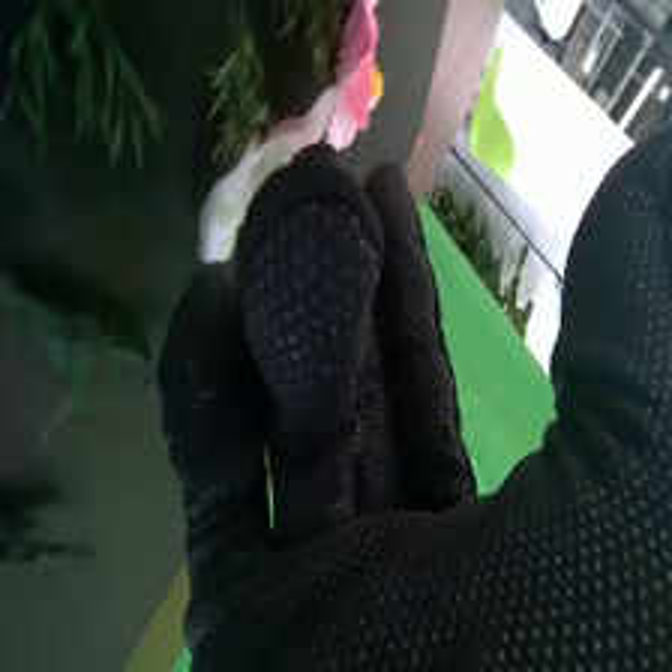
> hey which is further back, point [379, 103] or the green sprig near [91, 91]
point [379, 103]
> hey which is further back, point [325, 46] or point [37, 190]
point [325, 46]
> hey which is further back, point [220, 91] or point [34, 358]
point [220, 91]
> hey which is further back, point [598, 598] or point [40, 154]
point [40, 154]
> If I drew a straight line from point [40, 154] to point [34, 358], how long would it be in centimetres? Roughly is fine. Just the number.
4
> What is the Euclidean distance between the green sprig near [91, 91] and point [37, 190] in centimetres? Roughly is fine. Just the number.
2
